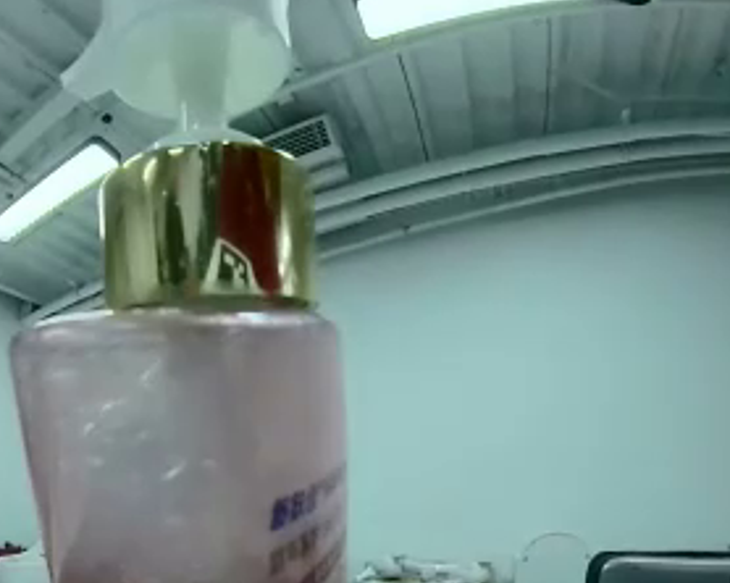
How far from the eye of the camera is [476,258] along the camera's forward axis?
8.518 feet

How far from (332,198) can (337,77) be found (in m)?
0.65

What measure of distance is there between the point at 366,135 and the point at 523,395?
5.682 ft

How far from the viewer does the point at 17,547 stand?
192.7 centimetres

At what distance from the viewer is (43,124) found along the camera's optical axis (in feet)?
5.20

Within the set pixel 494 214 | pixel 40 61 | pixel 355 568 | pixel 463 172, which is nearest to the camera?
pixel 40 61

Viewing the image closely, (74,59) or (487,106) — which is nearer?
(74,59)

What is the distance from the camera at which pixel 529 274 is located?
98.45 inches

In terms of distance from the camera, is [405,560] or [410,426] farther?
[410,426]

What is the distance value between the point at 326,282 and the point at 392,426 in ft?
3.41

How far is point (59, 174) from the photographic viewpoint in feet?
5.70

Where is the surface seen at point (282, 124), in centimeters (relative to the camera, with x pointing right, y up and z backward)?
(-42.8, 98.3, -232.4)

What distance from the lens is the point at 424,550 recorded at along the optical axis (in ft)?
6.43

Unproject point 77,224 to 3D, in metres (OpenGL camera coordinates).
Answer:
(-2.108, 0.643, -2.563)

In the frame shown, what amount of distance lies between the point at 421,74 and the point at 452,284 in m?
1.18

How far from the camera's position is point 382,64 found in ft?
6.92

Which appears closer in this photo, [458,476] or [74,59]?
[74,59]

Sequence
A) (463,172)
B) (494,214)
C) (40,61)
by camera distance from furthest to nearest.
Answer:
(494,214) > (463,172) > (40,61)

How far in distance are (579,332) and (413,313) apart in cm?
95.1

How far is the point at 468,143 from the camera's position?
2.68m

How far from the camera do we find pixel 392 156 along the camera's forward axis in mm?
2711

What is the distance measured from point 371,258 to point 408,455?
126.4 cm

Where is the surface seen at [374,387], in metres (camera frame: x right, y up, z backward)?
(0.069, -0.561, -2.387)
